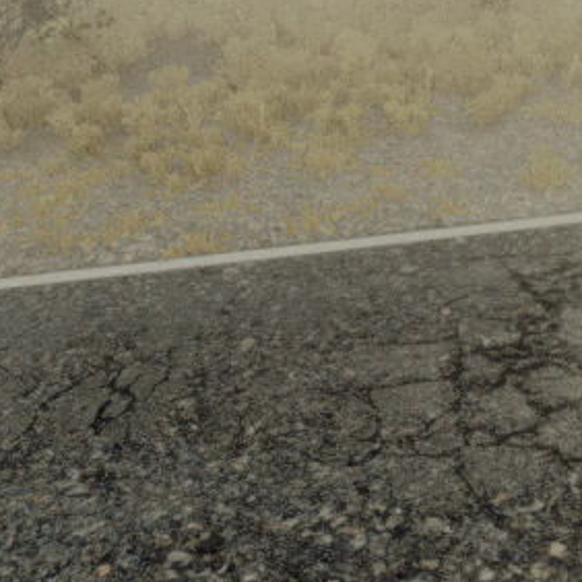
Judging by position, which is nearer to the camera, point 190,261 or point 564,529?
point 564,529

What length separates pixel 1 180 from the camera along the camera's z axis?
28.2 feet

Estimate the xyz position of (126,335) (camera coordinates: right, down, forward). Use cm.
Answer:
(-132, 33, 584)

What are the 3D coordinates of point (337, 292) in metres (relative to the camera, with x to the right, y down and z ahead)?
(0.43, -0.01, 5.77)

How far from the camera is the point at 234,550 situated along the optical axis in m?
4.21

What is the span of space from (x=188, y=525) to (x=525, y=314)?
2.87m

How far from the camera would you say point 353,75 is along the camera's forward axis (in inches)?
358

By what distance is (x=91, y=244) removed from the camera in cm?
724

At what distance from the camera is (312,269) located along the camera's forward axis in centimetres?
609

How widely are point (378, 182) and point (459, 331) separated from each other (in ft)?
8.59

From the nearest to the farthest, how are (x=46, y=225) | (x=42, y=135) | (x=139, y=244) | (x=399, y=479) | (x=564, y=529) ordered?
(x=564, y=529), (x=399, y=479), (x=139, y=244), (x=46, y=225), (x=42, y=135)

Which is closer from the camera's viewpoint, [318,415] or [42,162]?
[318,415]

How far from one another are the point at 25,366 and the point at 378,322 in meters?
2.86

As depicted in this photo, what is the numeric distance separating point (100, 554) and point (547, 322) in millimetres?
3461

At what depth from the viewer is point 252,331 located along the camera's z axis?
5.59 metres

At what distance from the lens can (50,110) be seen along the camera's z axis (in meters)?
9.97

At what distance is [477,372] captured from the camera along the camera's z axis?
4.81 metres

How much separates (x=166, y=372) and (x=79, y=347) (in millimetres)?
882

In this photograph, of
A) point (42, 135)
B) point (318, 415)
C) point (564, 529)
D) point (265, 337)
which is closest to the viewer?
point (564, 529)

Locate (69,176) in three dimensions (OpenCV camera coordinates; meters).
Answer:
(-2.64, -1.44, 8.42)

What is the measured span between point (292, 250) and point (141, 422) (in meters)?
2.13

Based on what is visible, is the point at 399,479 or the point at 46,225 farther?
the point at 46,225

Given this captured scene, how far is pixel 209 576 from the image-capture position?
413 centimetres
